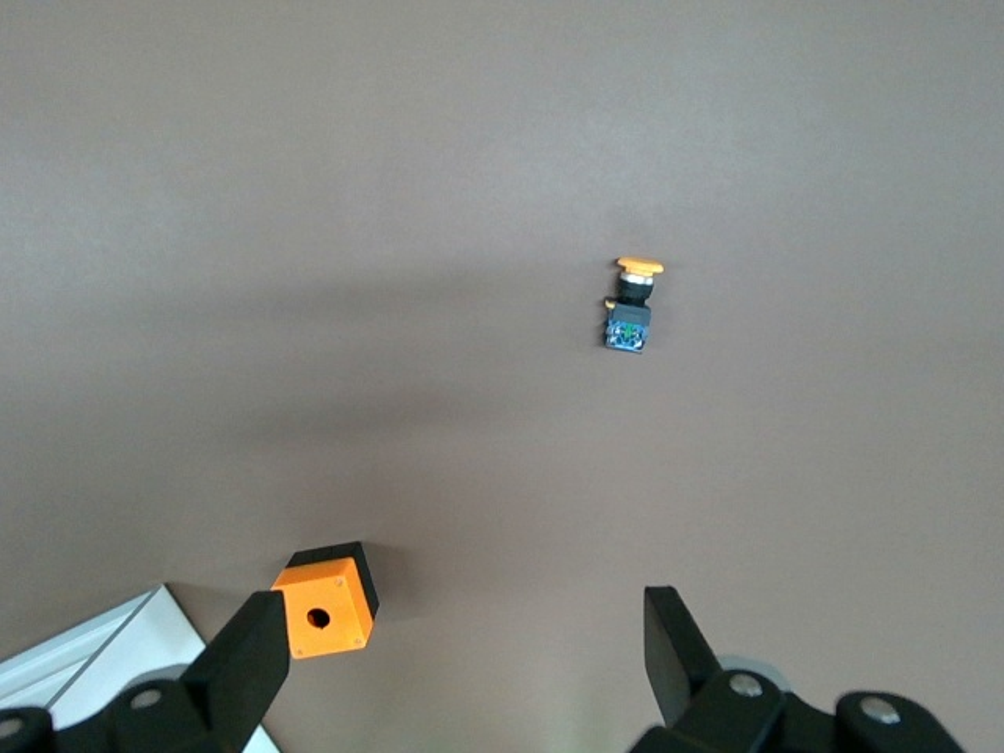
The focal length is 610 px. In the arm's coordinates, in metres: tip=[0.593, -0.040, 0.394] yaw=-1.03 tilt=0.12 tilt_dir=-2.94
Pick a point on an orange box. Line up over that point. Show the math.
Orange box: pixel (327, 600)
Going straight down, the gripper lands at: (507, 343)
Gap right in the picture ≈ -0.164 m
Gap up in the picture ≈ -0.227 m
Picture right, in the arm's axes = (cos(yaw), sin(yaw)) = (cos(-1.03), sin(-1.03)) = (0.515, -0.857)
Picture up, in the arm's axes = (-sin(yaw), cos(yaw)) = (0.857, 0.515)
Move = gap right * picture right + gap up * picture up = -0.164 * (0.515, -0.857) + (-0.227) * (0.857, 0.515) = (-0.279, 0.024) m
New position = tip + move = (0.593, -0.040) + (-0.279, 0.024) = (0.314, -0.016) m
Distance to move = sqrt((-0.279)^2 + 0.024^2) = 0.280 m
Lined up already (within 0.02 m)? 0.280 >= 0.02, so no
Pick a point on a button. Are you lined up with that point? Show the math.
Button: pixel (631, 308)
Going straight down, the gripper lands at: (507, 343)
Gap right in the picture ≈ 0.107 m
Gap up in the picture ≈ 0.035 m
Picture right, in the arm's axes = (cos(yaw), sin(yaw)) = (cos(-1.03), sin(-1.03)) = (0.515, -0.857)
Picture up, in the arm's axes = (-sin(yaw), cos(yaw)) = (0.857, 0.515)
Move = gap right * picture right + gap up * picture up = 0.107 * (0.515, -0.857) + 0.035 * (0.857, 0.515) = (0.085, -0.074) m
New position = tip + move = (0.593, -0.040) + (0.085, -0.074) = (0.678, -0.114) m
Distance to move = sqrt(0.085^2 + (-0.074)^2) = 0.113 m
Lined up (within 0.02 m)? 0.113 >= 0.02, so no
